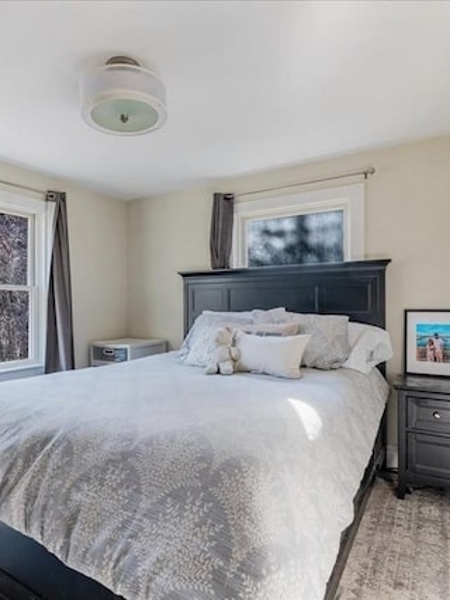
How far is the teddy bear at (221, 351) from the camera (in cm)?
253.9
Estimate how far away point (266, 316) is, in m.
3.06
